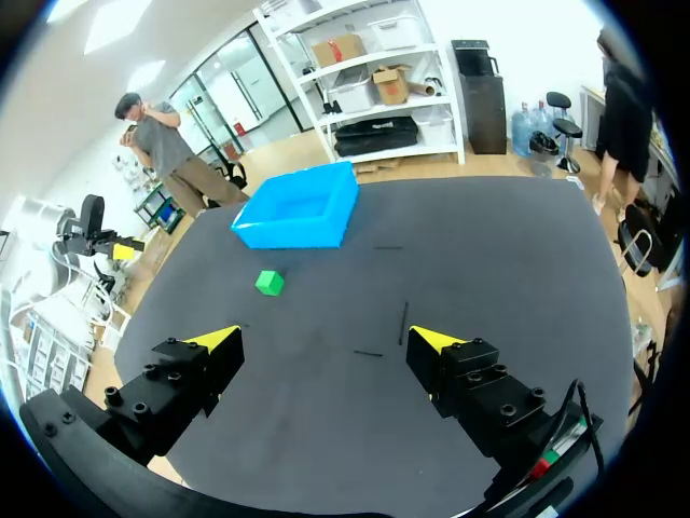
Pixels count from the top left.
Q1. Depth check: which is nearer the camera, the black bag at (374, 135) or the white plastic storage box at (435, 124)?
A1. The white plastic storage box

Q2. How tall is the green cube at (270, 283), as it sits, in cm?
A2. ~2.7 cm

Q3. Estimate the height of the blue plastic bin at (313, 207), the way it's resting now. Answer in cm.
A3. ~7.1 cm

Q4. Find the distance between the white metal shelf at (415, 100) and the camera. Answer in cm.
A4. ~124.5 cm

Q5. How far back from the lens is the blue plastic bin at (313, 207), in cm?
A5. ~48.9 cm

